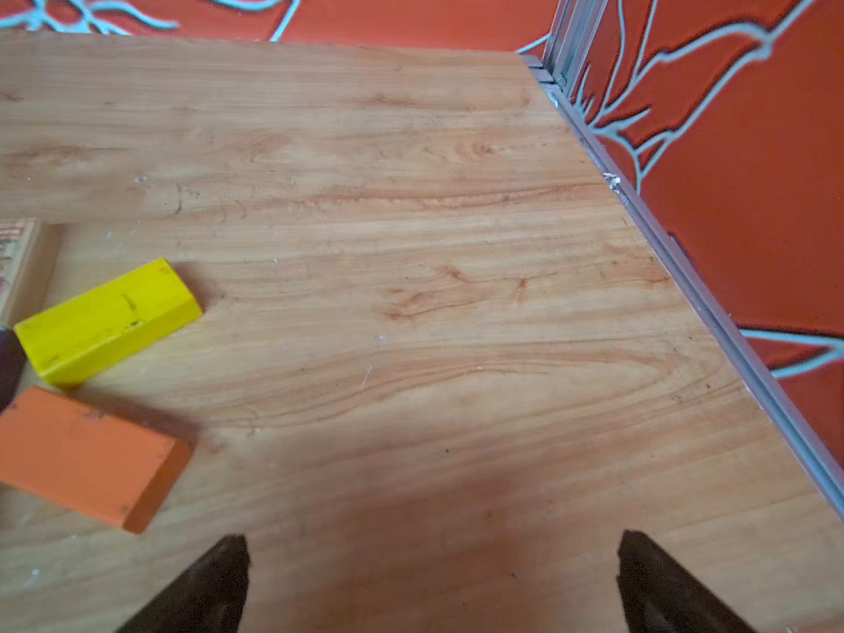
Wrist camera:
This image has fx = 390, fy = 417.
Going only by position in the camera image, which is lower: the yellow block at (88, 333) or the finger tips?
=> In the camera image, the finger tips appear lower than the yellow block at (88, 333).
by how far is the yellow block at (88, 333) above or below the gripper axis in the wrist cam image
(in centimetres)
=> I'd say 1.7 cm up.
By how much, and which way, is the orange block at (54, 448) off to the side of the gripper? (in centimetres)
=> It comes to 13.5 cm to the left.
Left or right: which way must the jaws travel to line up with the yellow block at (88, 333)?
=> Going by the photo, left.
